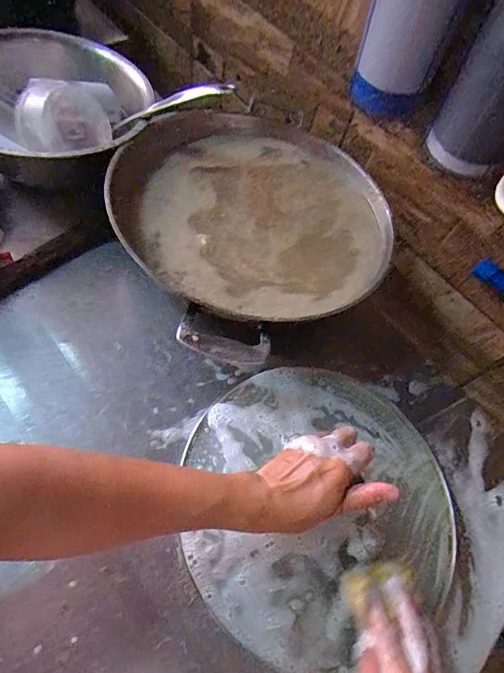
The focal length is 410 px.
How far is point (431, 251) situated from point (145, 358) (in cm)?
44.2

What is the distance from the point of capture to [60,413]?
418 millimetres

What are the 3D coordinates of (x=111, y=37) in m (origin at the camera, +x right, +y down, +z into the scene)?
(-0.286, -0.610, 0.834)

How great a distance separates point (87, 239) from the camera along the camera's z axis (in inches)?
21.24

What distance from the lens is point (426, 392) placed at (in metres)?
0.524

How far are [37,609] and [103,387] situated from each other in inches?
7.82

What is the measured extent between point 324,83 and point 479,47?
0.941ft

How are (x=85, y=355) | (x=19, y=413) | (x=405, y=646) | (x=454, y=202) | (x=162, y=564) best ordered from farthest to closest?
(x=454, y=202)
(x=85, y=355)
(x=19, y=413)
(x=162, y=564)
(x=405, y=646)

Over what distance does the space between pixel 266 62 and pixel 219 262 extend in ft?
1.367

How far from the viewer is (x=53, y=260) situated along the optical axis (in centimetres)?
51.0

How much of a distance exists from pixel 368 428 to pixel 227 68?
0.694m

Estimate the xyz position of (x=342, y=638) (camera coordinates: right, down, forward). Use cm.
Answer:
(7.7, 25.8, 34.9)

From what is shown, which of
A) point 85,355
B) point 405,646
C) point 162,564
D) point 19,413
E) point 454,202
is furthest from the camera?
point 454,202

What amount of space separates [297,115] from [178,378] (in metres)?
0.457

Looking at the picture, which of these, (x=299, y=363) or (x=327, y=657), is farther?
(x=299, y=363)

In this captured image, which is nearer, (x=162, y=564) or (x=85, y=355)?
(x=162, y=564)

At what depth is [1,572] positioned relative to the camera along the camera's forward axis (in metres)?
0.339

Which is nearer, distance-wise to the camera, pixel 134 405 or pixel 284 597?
pixel 284 597

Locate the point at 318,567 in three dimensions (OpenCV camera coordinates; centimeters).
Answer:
(5.9, 20.4, 36.1)

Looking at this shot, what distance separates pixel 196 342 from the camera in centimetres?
37.8

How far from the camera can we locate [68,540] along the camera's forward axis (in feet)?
0.880

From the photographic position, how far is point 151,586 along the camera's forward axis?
35.5 cm

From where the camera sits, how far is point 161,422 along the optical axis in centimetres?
43.4
